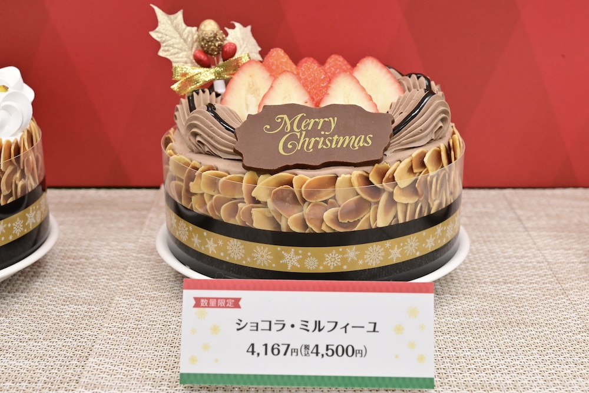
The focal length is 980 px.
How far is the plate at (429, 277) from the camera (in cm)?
50.9
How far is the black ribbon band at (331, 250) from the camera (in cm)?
50.0
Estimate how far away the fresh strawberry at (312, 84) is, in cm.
47.7
